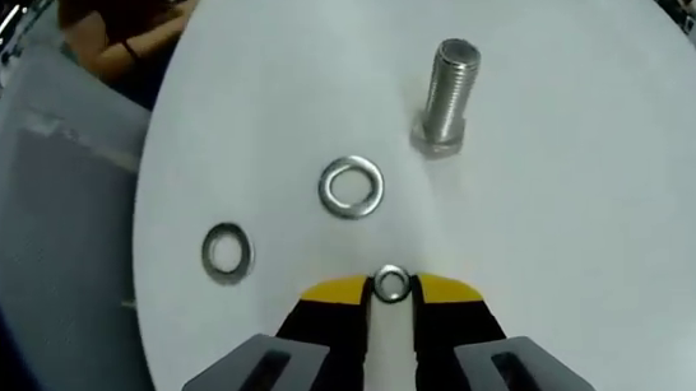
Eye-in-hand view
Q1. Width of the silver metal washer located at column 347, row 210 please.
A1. about 3.5 centimetres

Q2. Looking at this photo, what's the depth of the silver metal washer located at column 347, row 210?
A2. about 13.8 centimetres

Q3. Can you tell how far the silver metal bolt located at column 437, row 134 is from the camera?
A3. about 14.1 centimetres

